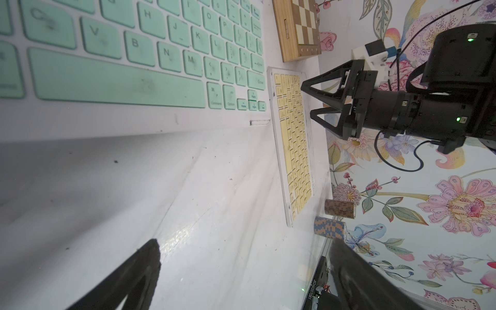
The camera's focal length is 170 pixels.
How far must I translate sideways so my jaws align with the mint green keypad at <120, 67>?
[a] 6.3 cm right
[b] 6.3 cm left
[b] 6.3 cm left
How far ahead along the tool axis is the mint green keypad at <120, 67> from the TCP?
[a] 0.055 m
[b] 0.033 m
[b] 0.033 m
